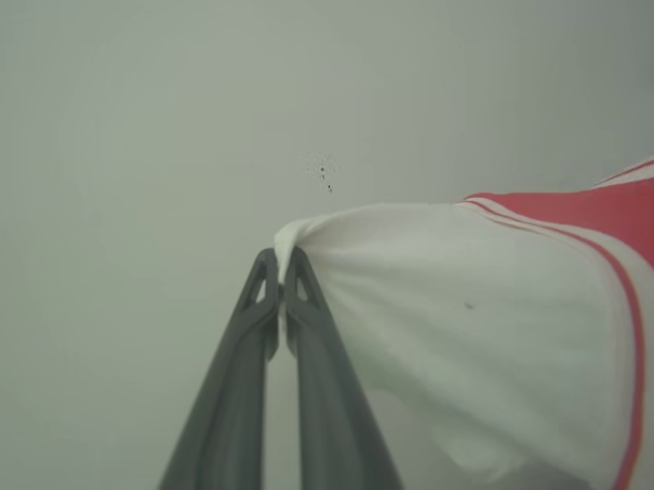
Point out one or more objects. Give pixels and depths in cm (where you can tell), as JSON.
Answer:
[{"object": "plain pale wall", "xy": [65, 169], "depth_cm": 39.9}, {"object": "white sleeve", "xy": [460, 326]}]

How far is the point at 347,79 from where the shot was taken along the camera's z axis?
0.481m

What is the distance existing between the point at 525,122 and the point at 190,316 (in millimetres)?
568

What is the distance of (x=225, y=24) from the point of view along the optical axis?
0.489 meters

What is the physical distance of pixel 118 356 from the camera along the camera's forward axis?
409 mm

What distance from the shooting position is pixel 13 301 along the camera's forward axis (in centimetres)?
38.2

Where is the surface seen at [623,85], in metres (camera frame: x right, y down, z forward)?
(0.496, -0.268, 0.571)

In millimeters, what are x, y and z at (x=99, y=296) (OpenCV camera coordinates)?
(-293, 67, 404)

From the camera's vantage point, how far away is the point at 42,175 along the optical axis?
0.393 metres

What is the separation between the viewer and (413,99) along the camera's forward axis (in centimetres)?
49.6

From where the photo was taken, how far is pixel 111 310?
0.407 meters

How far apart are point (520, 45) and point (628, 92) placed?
0.206 meters

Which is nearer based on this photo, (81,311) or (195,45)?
(81,311)

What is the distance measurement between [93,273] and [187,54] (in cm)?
34.7

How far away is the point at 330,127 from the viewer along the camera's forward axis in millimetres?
471

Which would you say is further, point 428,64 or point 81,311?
point 428,64

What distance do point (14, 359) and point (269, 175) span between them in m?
0.406

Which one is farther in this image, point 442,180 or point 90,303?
point 442,180
